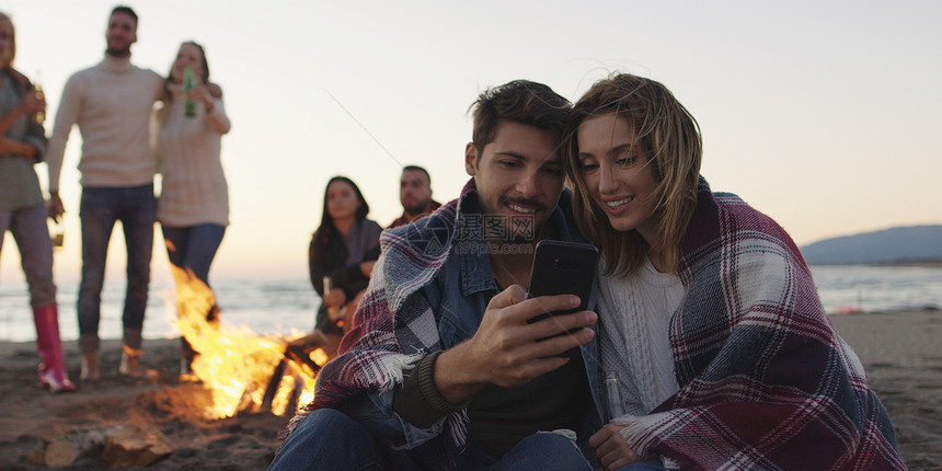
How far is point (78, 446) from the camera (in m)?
3.463
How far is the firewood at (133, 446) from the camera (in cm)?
345.5
